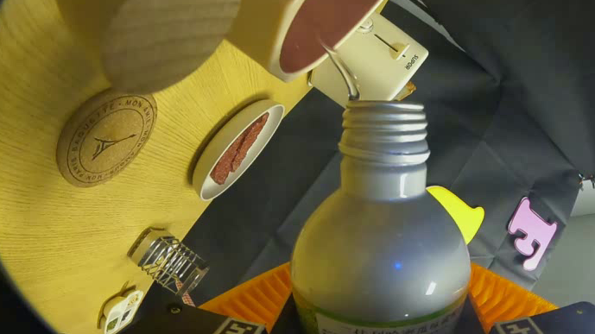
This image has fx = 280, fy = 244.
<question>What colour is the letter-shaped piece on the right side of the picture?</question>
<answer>The letter-shaped piece is pink.</answer>
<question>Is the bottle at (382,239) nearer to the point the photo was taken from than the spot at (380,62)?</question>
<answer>yes</answer>
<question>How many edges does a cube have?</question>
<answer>A cube has twelve edges.</answer>
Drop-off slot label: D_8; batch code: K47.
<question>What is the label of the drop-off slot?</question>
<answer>D_8</answer>
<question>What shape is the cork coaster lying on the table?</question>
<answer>The cork coaster is round.</answer>
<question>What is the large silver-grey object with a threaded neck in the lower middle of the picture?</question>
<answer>A bottle</answer>
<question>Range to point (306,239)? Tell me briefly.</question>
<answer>96 mm.</answer>
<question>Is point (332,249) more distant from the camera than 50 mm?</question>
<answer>yes</answer>
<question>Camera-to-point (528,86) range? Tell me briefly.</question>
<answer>About 775 mm.</answer>
